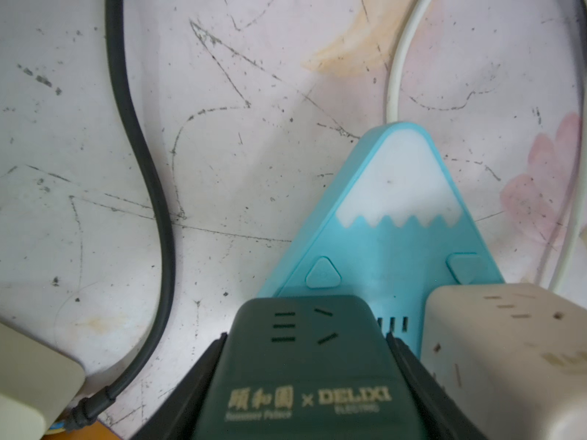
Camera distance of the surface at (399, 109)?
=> The camera is 16.2 cm from the surface at (399, 109).
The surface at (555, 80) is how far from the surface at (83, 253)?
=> Best guess: 34.6 cm.
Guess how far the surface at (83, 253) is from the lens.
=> It's about 14.1 cm away.
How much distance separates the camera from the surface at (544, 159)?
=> Around 18.9 cm.
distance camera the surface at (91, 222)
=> 14.0 cm.
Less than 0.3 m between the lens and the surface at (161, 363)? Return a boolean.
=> True
